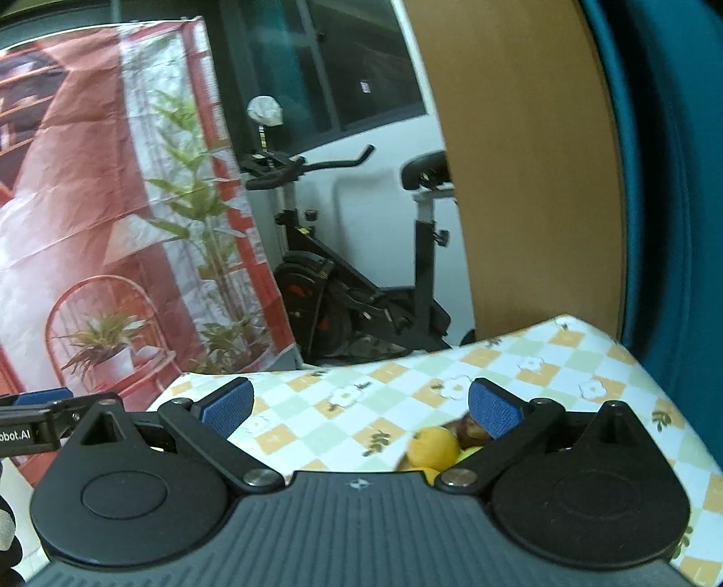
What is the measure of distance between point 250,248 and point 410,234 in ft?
2.002

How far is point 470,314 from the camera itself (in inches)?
50.33

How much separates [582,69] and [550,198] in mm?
235

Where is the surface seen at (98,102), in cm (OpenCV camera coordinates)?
(-78.6, -60.2, 68.5)

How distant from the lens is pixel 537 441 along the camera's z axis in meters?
0.068

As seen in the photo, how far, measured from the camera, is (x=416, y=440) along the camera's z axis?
317 mm

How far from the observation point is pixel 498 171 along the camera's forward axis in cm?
51.4

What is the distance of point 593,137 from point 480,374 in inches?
16.64

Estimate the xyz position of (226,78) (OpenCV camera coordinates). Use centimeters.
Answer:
(-68.2, -116.9, 144.3)

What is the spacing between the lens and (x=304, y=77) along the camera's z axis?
140.6cm

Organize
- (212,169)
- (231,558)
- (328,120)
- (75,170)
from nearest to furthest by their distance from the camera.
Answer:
(231,558), (75,170), (212,169), (328,120)

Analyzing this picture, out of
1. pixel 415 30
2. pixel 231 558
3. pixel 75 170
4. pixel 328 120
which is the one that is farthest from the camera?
pixel 328 120

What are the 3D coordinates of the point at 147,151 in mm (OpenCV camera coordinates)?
(-655, -464, 860)

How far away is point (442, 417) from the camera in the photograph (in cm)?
41.7

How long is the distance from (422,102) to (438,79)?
0.739 metres

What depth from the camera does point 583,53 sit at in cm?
33.1

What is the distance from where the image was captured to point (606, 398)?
33.4 cm

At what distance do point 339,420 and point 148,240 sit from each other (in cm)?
82.4

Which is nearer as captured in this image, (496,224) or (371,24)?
(496,224)

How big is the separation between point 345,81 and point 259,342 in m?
1.181

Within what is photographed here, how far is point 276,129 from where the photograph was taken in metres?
1.570

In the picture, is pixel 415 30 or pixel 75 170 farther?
pixel 75 170

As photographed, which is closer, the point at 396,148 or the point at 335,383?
the point at 335,383
